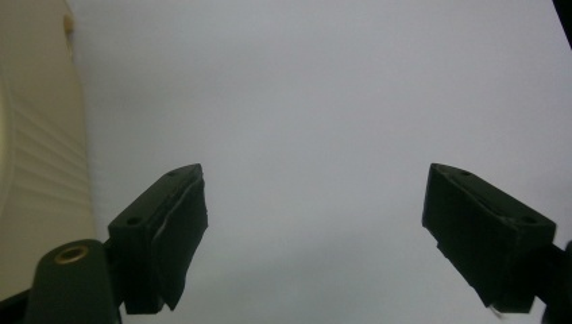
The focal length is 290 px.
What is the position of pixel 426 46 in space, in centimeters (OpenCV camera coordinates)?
(17.3, -14.2, 35.7)

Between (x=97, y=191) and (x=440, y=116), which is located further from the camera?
(x=440, y=116)

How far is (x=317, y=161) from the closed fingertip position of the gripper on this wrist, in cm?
17.6

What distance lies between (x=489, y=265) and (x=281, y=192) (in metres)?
0.208

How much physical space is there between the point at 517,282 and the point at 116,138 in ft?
0.879

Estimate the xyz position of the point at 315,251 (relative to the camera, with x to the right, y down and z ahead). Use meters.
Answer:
(0.026, 0.082, 0.269)

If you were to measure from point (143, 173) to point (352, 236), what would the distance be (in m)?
0.197

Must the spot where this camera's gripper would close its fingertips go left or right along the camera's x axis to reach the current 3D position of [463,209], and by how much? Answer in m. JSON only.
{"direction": "right", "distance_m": 0.039}

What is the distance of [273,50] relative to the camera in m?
0.299

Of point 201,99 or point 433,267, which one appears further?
point 433,267

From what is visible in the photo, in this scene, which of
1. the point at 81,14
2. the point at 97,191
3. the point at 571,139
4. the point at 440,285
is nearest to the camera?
the point at 97,191

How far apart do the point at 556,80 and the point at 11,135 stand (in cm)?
57.6

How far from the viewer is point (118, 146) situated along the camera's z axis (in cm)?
24.3

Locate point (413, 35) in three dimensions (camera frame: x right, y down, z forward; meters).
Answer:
(0.155, -0.154, 0.354)

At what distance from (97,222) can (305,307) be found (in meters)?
0.186

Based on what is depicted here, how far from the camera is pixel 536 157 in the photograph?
367 millimetres

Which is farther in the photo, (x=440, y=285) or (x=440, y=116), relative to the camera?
(x=440, y=116)

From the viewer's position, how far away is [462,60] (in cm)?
36.8

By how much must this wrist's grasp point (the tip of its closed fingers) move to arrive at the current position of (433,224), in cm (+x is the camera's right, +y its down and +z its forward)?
(3.7, 1.2, -2.1)

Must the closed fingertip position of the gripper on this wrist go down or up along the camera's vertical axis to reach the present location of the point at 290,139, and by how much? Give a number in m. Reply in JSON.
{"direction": "up", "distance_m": 0.029}

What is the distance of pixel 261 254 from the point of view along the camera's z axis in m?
0.256

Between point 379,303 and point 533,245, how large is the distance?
0.800 ft

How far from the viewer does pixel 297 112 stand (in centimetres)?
29.3

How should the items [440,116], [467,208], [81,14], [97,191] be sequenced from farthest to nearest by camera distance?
[440,116], [81,14], [97,191], [467,208]

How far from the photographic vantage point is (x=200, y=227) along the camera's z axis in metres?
0.092

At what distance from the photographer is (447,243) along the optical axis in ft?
0.285

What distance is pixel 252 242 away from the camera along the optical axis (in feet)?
0.842
